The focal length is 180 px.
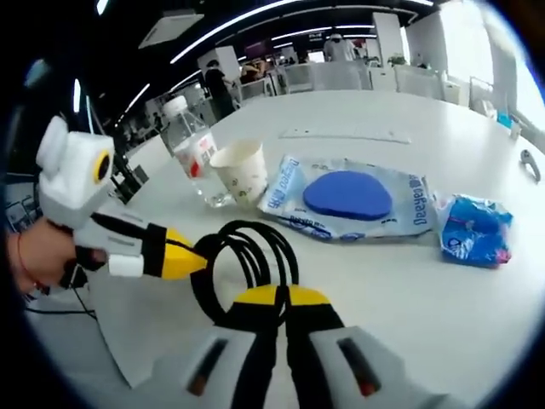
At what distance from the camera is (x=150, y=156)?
1.492 meters

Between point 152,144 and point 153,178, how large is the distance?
1.476m

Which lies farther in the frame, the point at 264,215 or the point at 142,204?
the point at 142,204

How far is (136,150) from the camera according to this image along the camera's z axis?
58.46 inches

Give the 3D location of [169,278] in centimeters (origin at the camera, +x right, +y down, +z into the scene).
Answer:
(-9.4, 6.1, 12.1)

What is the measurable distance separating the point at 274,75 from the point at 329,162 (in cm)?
371.1

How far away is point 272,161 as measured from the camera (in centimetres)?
33.6

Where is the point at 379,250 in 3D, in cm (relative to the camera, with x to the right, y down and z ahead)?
(10.2, 4.6, 16.1)

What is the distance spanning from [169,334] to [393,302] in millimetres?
242

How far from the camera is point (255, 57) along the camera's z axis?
2.503 metres

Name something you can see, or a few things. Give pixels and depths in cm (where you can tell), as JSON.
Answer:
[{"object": "black cable", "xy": [247, 256]}, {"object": "water bottle", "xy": [192, 149]}, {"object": "blue wrapper", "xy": [473, 230]}, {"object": "wipes packet", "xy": [349, 200], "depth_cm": 20.2}]

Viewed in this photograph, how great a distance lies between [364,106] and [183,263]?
626 millimetres

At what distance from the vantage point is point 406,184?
0.626ft

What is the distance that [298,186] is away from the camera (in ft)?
0.808

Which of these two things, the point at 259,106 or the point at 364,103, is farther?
the point at 259,106

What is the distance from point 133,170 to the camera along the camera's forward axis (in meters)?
1.356

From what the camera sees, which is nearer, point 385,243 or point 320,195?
point 385,243

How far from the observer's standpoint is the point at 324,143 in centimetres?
34.0
